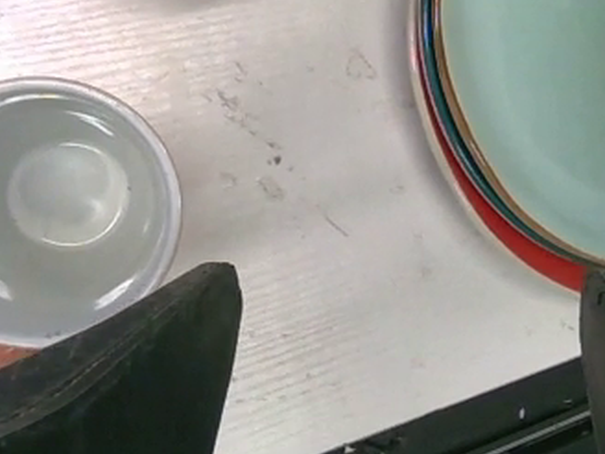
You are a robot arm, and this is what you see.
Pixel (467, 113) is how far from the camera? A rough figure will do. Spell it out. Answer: Eleven inches
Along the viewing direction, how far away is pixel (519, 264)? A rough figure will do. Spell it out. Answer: Thirteen inches
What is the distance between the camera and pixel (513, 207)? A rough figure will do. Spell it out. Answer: Eleven inches
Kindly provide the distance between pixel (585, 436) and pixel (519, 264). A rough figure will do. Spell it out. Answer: Three inches
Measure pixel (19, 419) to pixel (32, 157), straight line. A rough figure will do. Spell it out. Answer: Nine inches
